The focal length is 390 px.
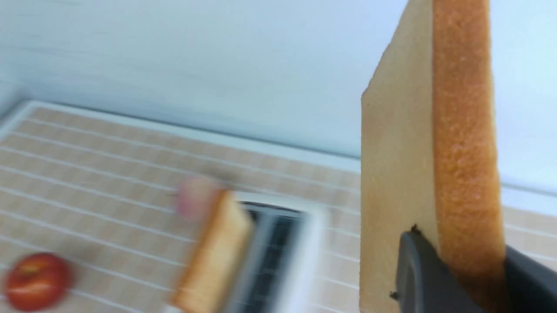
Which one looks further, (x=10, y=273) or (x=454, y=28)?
(x=10, y=273)

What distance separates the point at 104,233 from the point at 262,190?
25.9cm

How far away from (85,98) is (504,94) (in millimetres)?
760

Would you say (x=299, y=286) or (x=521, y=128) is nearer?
(x=299, y=286)

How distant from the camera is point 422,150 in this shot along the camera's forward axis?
100 mm

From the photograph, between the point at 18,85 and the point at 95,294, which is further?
the point at 18,85

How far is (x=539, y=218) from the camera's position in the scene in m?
0.59

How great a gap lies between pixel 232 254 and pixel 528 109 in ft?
1.40

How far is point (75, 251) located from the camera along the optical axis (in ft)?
2.01

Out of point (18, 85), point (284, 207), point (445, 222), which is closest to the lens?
point (445, 222)

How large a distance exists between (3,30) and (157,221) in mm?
475

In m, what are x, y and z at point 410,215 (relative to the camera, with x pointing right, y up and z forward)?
(0.035, -0.015, 0.114)

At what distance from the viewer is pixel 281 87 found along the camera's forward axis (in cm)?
62.4

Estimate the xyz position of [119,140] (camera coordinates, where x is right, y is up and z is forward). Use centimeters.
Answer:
(-32.2, 4.5, 76.2)

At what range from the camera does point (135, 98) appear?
30.15 inches

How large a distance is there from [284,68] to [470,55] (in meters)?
0.52

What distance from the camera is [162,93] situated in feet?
2.40

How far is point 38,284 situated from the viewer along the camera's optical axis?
1.668 ft

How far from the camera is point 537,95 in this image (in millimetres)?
504

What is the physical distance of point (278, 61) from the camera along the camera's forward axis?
0.59 meters

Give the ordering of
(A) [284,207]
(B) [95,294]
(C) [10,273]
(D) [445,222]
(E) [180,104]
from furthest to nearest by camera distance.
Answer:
(E) [180,104], (B) [95,294], (C) [10,273], (A) [284,207], (D) [445,222]

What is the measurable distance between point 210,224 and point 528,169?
501 mm

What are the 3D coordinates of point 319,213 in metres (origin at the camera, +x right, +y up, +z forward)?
(0.037, -0.055, 0.438)
